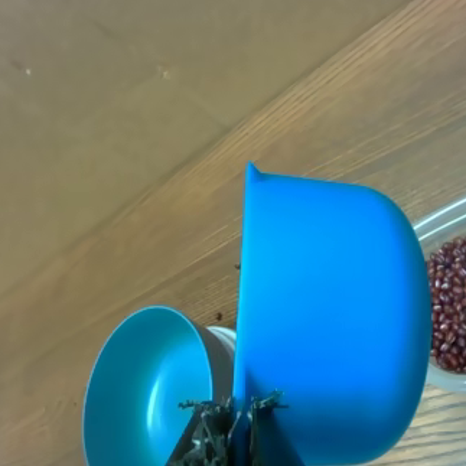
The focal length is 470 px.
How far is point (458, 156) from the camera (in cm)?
39.2
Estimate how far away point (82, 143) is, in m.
0.589
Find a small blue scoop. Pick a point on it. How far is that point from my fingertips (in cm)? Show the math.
Where the fingertips would meet: at (246, 428), depth: about 9.5 cm
Small blue scoop: at (332, 286), depth: about 10.0 cm
Ahead = object depth - fingertip depth = 10.0 - 9.5 = 0.5 cm
Right of the fingertips: about 1.8 cm
Down from the fingertips: about -2.8 cm
Total distance = sqrt(ahead^2 + right^2 + down^2) = sqrt(0.5^2 + 1.8^2 + (-2.8)^2) = 3.4 cm
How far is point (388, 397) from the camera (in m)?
0.098
